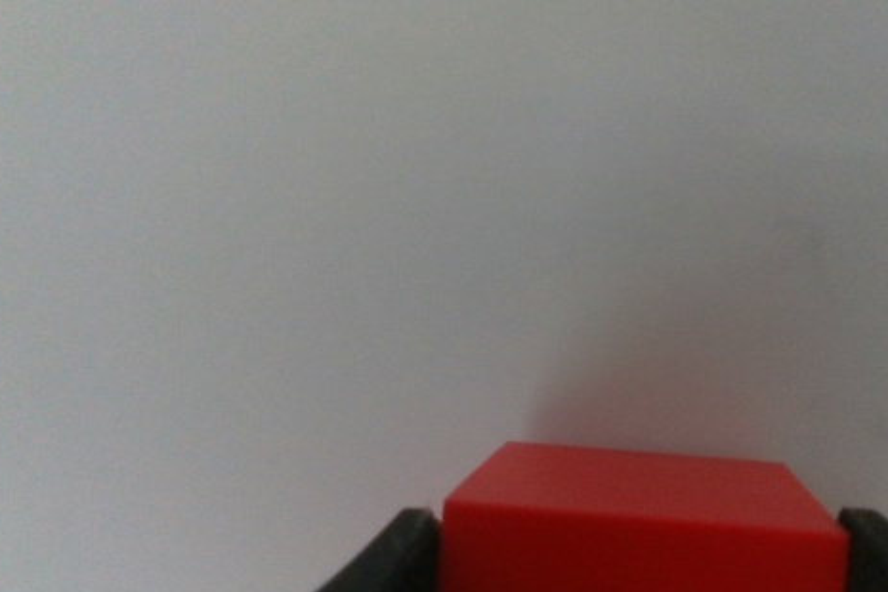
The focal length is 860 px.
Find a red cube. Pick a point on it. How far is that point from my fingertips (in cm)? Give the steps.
Where the fingertips would meet: pixel (622, 580), depth ≈ 11.9 cm
Red cube: pixel (644, 566), depth ≈ 10.5 cm
Forward = object depth - fingertip depth = 10.5 - 11.9 = -1.4 cm
Right of the fingertips ≈ 0.2 cm
Down from the fingertips ≈ -0.5 cm
Straight-line distance = √(forward² + right² + down²) = √((-1.4)² + 0.2² + (-0.5)²) = 1.5 cm
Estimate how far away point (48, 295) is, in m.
0.17
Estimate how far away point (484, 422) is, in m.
0.17
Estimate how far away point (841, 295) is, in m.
0.16
